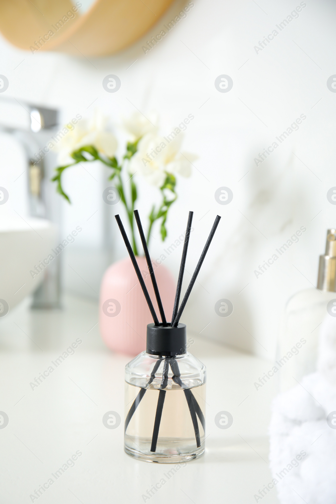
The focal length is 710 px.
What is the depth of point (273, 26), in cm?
74.8
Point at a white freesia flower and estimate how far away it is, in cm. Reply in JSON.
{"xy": [160, 159], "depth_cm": 76.8}
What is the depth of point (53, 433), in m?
0.579
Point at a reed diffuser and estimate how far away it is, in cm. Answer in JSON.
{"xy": [166, 375], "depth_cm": 52.6}
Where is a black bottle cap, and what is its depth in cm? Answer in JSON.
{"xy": [166, 339], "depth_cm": 52.0}
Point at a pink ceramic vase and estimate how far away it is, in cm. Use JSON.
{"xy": [131, 304], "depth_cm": 79.6}
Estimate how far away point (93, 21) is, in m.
0.929
